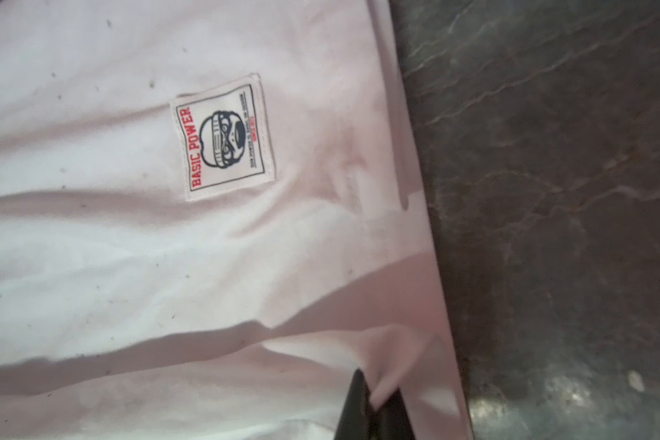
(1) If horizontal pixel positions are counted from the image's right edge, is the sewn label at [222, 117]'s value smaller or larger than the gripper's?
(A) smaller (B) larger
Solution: B
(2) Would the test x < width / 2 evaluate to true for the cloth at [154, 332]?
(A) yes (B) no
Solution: A
